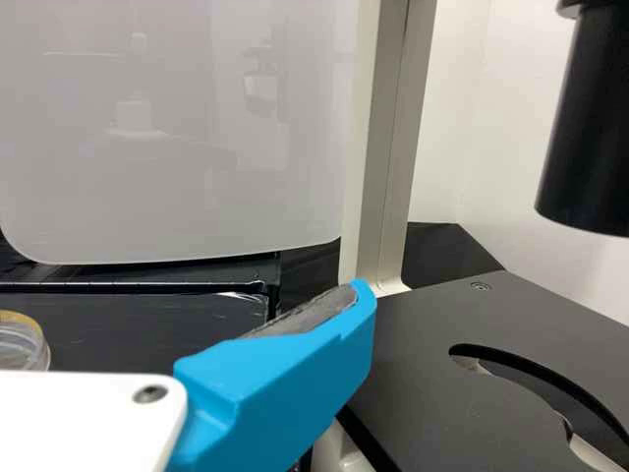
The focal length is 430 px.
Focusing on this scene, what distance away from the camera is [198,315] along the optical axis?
27.2 cm

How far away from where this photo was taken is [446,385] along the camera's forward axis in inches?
7.32

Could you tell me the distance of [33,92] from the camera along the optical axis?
0.878ft

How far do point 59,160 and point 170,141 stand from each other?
7.2cm

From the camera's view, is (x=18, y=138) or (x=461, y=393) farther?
(x=18, y=138)

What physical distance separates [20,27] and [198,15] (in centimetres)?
10.2

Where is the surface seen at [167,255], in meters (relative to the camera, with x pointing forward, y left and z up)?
(0.334, 0.115, -0.016)

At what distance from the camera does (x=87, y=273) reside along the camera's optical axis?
321mm

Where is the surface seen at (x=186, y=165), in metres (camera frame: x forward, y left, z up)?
(0.309, 0.093, 0.050)

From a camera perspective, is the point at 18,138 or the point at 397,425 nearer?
the point at 397,425

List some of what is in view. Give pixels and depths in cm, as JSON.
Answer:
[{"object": "petri dish", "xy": [17, 340], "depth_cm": 23.0}]

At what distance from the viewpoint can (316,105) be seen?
1.033 ft

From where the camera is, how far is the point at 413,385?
18.5 cm

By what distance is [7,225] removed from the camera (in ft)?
0.973

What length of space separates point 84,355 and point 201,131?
0.528 feet

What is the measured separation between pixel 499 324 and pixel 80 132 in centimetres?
28.4

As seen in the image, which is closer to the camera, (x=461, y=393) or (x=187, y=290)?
(x=461, y=393)

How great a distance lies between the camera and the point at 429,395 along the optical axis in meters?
0.180
